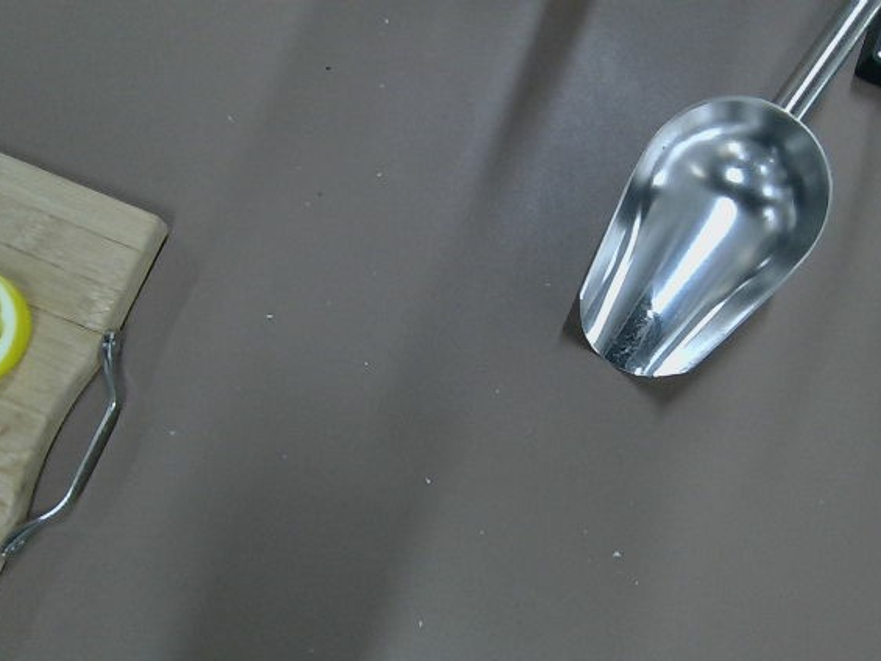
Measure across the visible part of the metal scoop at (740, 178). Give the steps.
True span ≈ 9.6 cm
Edge pixels: (658, 129), (823, 229)
Span in pixels = √((823 - 658)² + (229 - 129)²) = 193 px
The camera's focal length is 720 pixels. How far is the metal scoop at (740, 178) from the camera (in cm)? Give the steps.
Distance from the camera = focal length × true span / span in pixels = 720 × 9.6 / 193 = 35.8 cm
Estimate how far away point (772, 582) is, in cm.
37.4
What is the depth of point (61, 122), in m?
0.383
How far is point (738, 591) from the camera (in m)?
0.372
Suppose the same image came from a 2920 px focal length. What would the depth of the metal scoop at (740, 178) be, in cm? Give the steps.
Distance from the camera = focal length × true span / span in pixels = 2920 × 9.6 / 193 = 145.2 cm
